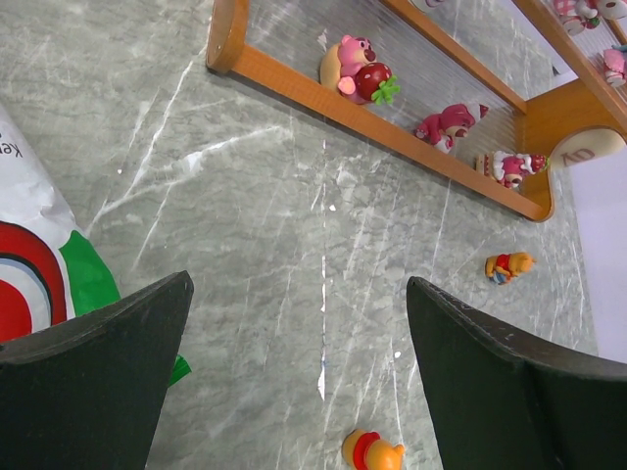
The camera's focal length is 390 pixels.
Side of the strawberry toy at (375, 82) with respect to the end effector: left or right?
right
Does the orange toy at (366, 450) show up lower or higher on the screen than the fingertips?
lower
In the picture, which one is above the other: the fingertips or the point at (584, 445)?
the fingertips
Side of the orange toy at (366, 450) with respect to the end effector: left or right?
right
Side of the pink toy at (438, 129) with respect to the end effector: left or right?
right
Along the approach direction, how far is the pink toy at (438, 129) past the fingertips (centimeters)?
26.3
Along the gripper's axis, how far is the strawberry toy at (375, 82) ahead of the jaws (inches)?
8.3
